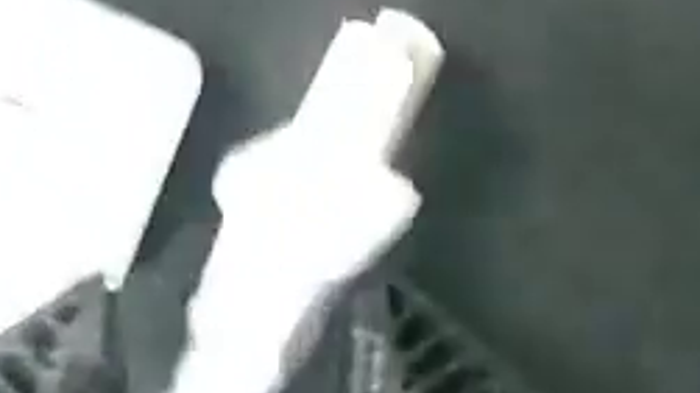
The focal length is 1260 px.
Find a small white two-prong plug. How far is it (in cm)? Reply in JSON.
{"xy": [277, 229], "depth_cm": 11.7}
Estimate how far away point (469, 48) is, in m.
0.13
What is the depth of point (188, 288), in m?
0.14
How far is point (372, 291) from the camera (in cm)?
12.9
